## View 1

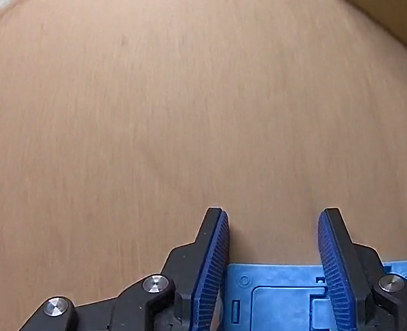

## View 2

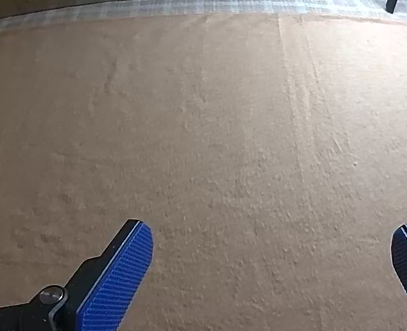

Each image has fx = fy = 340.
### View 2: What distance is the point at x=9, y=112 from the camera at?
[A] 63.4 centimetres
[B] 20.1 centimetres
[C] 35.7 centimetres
[C] 35.7 centimetres

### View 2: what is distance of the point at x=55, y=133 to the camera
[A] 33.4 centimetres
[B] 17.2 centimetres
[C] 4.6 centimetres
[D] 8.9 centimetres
[A] 33.4 centimetres

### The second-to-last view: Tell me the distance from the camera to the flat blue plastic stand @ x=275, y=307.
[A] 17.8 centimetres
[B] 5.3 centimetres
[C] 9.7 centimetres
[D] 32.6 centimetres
[C] 9.7 centimetres

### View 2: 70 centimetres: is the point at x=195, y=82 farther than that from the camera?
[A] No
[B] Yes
[A] No

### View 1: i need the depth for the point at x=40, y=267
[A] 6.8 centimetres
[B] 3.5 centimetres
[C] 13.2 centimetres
[C] 13.2 centimetres

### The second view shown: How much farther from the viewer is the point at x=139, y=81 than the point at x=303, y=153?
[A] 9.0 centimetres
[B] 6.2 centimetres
[B] 6.2 centimetres

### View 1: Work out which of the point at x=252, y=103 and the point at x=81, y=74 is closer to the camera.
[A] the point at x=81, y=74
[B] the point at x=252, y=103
[B] the point at x=252, y=103

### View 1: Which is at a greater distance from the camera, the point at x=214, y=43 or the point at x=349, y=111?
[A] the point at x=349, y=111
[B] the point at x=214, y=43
[B] the point at x=214, y=43

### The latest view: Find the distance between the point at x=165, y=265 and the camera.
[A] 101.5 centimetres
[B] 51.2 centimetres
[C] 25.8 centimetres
[C] 25.8 centimetres

